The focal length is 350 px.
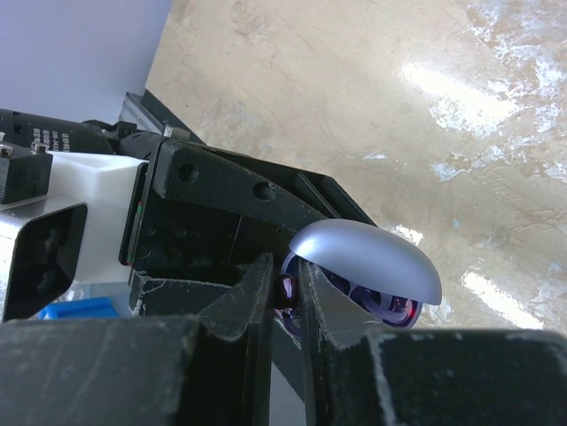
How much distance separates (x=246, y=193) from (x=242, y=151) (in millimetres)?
337

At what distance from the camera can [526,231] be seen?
0.27 meters

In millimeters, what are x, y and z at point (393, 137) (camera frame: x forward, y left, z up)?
(337, -100, 79)

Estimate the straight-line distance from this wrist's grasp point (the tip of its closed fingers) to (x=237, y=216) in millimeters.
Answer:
38

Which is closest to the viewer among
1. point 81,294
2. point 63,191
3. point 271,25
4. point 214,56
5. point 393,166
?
point 63,191

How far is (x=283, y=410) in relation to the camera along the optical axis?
1.355 feet

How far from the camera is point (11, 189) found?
114 millimetres

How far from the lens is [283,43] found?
0.43m

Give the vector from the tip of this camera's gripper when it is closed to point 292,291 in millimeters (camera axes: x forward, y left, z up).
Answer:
(-26, -2, -8)

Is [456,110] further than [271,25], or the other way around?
[271,25]

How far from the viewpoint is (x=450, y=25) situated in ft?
1.00

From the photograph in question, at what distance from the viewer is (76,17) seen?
0.55m

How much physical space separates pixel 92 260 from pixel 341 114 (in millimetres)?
294

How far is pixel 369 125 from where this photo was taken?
13.92 inches

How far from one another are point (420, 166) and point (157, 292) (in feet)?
0.85

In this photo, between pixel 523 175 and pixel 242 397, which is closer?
pixel 242 397

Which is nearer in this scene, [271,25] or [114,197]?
[114,197]

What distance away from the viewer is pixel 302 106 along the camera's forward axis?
40.8 centimetres

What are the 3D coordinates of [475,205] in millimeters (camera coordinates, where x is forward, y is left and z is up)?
(291, -155, 11)

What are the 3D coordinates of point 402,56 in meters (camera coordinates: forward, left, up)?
(0.332, -0.108, 0.155)

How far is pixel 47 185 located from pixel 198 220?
60mm

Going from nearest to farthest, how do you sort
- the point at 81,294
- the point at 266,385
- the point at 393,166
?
the point at 266,385 < the point at 393,166 < the point at 81,294

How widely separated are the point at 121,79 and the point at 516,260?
686mm

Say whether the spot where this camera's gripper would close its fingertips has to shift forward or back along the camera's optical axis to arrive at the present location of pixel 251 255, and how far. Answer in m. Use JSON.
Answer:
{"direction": "forward", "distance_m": 0.034}

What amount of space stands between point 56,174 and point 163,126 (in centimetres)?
50.2

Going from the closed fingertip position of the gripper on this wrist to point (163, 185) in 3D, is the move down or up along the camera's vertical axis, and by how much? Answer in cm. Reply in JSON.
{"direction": "up", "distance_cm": 3.1}

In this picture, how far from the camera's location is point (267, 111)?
0.44m
